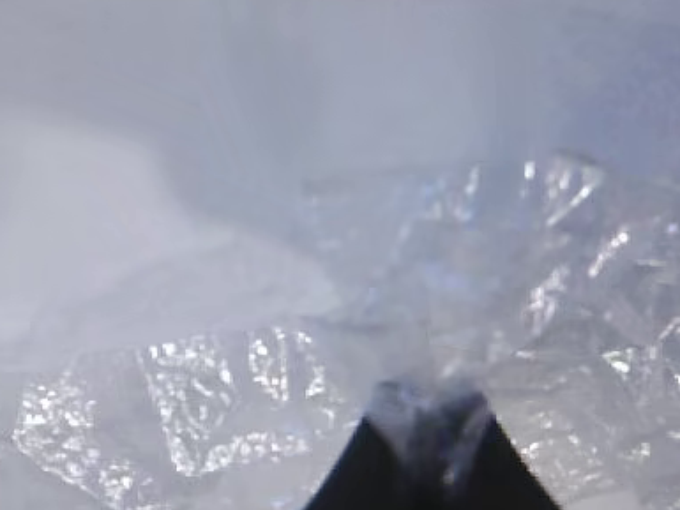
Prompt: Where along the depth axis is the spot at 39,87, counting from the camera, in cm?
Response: About 13.0 cm.

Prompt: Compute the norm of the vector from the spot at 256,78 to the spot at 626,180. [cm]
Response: About 5.9 cm.

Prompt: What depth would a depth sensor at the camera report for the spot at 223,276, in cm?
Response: About 14.7 cm.

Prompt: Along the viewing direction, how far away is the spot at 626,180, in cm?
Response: About 13.2 cm.

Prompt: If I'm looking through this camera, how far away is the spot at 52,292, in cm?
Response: About 15.1 cm.

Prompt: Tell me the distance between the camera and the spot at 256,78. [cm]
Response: About 12.7 cm.

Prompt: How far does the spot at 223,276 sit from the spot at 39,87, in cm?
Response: About 4.0 cm.

